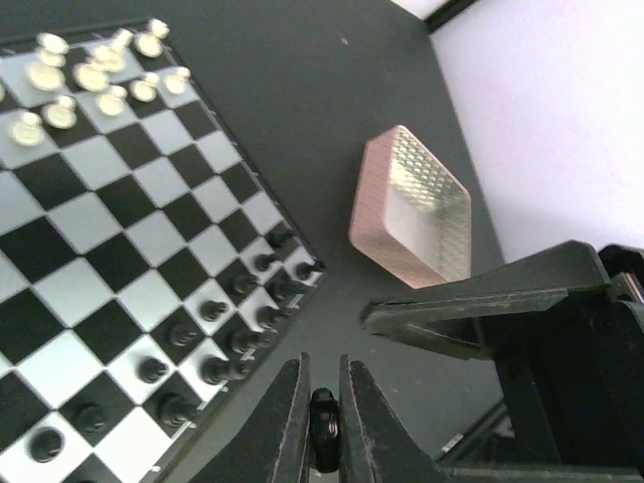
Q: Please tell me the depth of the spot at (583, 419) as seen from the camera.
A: 13.7 centimeters.
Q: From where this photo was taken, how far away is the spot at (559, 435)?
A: 14.1 centimeters.
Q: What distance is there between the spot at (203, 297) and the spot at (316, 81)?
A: 32.5 centimeters.
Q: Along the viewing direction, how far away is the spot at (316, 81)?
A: 49.1 centimeters.
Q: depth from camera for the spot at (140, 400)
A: 24.4 centimeters.
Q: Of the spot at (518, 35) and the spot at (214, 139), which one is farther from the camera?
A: The spot at (518, 35).
